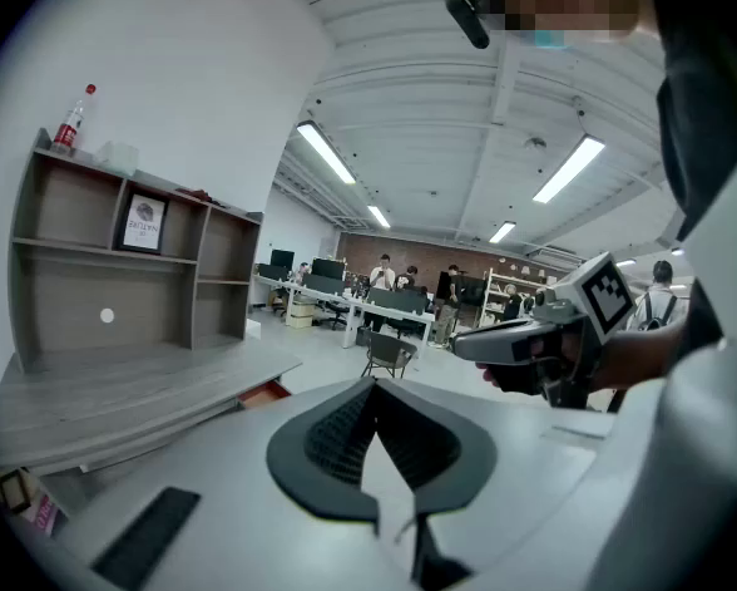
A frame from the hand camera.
Operator: i need the depth for the point at (465, 178)
Report lengths in m.
Robot: 2.36
Operator: Estimate depth: the point at (364, 254). Report lengths in m.
Robot: 5.16
Operator: Determine the additional camera distance of the point at (381, 324) over the point at (251, 382). Report lengths in m.
Robot: 2.83
Operator: Please compute the straight-line distance between the point at (465, 178) and the point at (337, 280). Report lengths in m.
Robot: 2.52
Operator: Tell me the distance from the viewpoint to the point at (337, 280). Report lengths in m.
Robot: 2.91
Operator: How far do you reckon the point at (364, 254) is from the point at (381, 324) (m)?
Robot: 2.47
Operator: depth from camera for the point at (450, 163)
Report lengths in m.
Robot: 2.14
